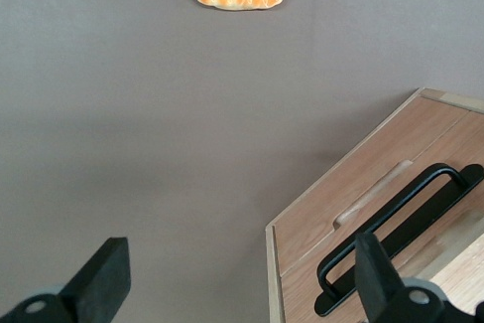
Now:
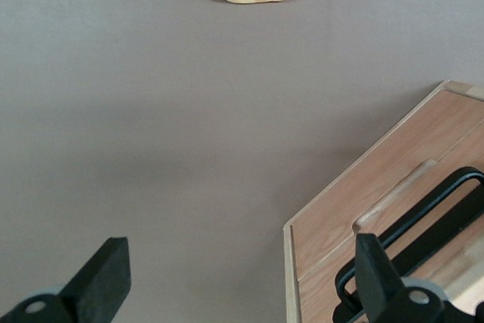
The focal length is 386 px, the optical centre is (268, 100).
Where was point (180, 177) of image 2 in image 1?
[164, 178]
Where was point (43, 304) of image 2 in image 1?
on the gripper
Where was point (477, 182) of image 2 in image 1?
[448, 177]
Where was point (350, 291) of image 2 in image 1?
[331, 281]
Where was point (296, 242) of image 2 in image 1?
[278, 241]
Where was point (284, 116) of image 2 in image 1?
[268, 120]
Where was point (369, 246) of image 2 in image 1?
on the gripper
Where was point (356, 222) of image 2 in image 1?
[336, 219]
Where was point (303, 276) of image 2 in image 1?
[286, 272]
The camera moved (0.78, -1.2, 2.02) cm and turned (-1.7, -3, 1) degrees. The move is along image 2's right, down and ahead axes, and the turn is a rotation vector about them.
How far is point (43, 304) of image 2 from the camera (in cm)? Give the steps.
Same point in image 1: it moves with the camera, so can't triangulate
Depth ≈ 10.2 cm
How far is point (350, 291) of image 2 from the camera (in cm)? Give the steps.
Same point in image 1: (331, 281)
Lens distortion: small
Without the rotation = (331, 281) rotated by (1.7, 3, -1) degrees = (354, 268)
Shift in y = 268 − 291 = -23 px
Pixels from centre = 268 − 100 = 168 px
Depth = (focal length × move down − pixels from centre × move ahead) / shift = (386 × (-1.2) − 168 × 2.02) / (-23) = (-463.2 − 339.36) / (-23) = -802.56 / (-23) = 34.9 cm
